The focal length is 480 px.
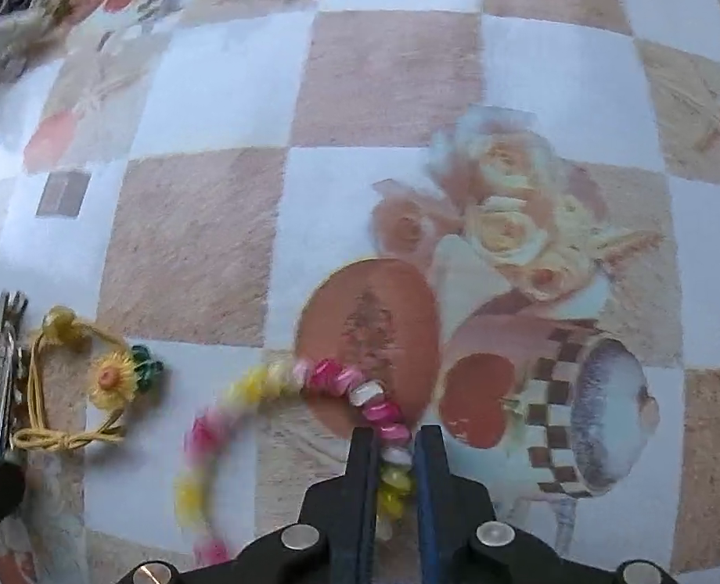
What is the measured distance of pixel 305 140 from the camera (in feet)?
0.508

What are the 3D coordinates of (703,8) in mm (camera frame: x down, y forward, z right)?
(-140, 156, 159)

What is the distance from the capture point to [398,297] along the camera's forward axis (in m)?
0.139

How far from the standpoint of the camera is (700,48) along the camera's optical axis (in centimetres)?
15.0

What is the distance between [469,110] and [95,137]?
145 millimetres

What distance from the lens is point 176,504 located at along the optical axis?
131 mm

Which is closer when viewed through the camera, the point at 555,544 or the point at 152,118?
the point at 555,544

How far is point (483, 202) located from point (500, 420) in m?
0.065

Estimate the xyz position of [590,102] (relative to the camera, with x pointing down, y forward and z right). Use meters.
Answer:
(-0.069, 0.148, 0.080)

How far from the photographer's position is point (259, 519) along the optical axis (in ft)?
0.417

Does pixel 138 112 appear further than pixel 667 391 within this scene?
Yes

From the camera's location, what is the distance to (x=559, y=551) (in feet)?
0.378

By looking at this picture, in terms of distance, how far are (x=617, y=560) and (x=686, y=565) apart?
1.07 inches

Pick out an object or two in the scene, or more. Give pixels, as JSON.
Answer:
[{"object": "pink-and-yellow bead bracelet", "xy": [288, 391]}]

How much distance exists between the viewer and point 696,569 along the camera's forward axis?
106 mm

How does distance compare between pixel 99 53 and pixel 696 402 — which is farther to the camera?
pixel 99 53

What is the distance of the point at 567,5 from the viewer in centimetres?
16.1

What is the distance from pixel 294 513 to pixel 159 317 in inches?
2.92
